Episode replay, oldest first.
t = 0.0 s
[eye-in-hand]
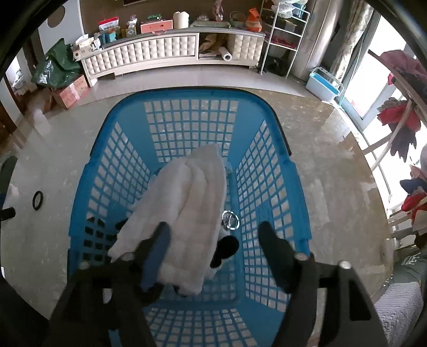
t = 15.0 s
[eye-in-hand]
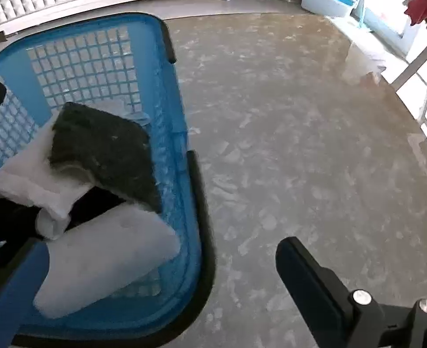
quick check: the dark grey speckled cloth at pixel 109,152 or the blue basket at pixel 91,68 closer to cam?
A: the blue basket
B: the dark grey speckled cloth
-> B
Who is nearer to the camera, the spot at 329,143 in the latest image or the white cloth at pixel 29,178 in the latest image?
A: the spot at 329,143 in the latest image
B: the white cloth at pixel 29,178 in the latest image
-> B
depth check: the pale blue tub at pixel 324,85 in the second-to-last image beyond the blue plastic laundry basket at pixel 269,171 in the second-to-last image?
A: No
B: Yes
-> B
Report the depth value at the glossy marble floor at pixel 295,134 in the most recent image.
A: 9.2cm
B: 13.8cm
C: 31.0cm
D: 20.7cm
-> C
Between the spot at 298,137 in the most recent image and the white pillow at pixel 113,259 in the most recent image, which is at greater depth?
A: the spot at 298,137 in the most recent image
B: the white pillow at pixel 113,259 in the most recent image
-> A
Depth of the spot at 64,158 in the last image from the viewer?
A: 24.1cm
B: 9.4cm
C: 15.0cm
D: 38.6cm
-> C
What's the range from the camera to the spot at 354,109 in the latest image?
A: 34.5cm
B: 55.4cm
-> A
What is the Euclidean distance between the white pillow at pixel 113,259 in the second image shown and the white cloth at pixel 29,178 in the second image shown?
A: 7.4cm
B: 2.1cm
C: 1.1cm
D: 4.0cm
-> A
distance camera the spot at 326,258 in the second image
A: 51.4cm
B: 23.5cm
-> B
